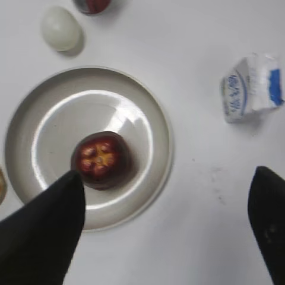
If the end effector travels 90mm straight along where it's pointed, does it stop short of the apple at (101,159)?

Yes.

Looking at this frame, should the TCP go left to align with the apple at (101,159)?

Yes.

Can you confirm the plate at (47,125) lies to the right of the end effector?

No.

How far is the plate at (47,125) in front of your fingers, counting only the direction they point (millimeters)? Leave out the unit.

248

